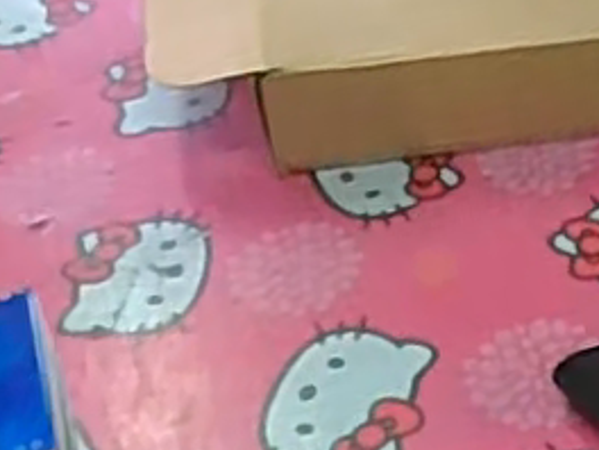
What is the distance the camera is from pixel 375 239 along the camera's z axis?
2.306 ft

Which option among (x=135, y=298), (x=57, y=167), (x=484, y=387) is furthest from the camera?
(x=57, y=167)

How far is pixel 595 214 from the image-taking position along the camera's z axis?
69.7 centimetres

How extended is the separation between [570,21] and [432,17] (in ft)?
0.249

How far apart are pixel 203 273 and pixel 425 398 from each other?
14.4cm

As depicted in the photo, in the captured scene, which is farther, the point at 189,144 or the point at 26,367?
the point at 189,144

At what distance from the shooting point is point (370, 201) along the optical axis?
72.8cm

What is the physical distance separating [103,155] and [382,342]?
22.3 centimetres

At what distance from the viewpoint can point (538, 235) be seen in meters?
0.689

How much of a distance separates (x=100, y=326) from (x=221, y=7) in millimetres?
190

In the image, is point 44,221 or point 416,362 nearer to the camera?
point 416,362

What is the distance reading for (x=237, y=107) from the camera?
0.804 m

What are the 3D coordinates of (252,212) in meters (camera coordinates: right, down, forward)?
(-0.025, -0.007, 0.734)

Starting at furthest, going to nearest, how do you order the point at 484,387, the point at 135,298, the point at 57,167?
the point at 57,167 > the point at 135,298 > the point at 484,387

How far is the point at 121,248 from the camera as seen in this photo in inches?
28.60

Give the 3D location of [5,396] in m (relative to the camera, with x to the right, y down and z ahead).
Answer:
(-0.105, 0.061, 0.508)

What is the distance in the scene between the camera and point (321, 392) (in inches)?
24.95

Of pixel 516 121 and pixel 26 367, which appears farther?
pixel 516 121

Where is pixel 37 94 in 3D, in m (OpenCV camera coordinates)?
(-0.156, -0.079, 0.825)

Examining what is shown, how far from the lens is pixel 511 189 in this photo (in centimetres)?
71.6

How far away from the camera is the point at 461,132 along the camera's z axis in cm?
74.3

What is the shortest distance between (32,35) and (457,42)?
297mm

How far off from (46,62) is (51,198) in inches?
5.00
